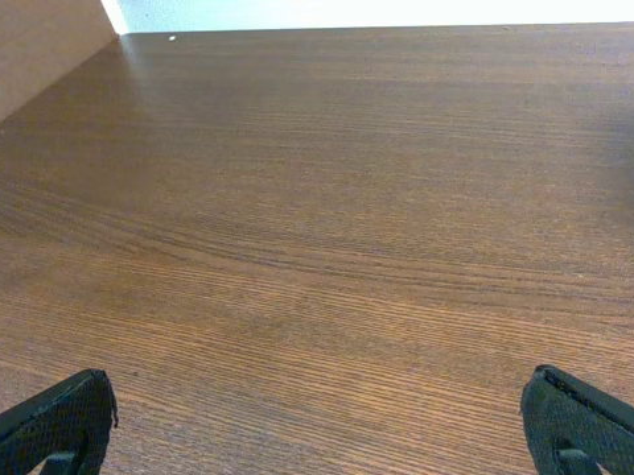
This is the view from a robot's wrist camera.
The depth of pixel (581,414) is 2.9 inches.
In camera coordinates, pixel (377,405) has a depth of 8.6 inches.
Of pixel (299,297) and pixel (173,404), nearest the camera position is pixel (173,404).
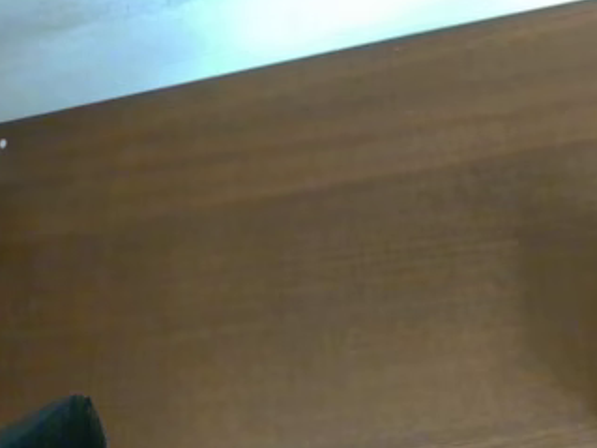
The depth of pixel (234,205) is 24.2 inches.
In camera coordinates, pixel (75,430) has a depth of 3.8 inches.
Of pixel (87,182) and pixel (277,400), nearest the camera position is pixel (277,400).
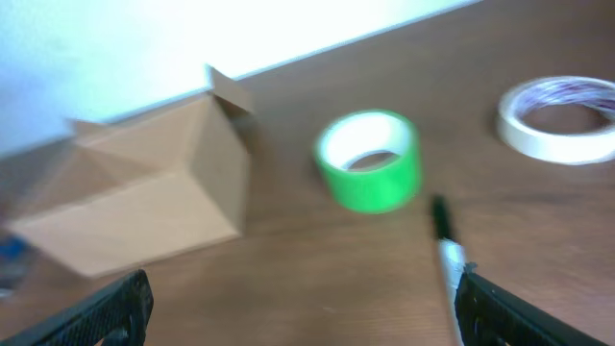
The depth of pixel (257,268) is 11.4 inches.
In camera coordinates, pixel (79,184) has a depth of 14.6 inches.
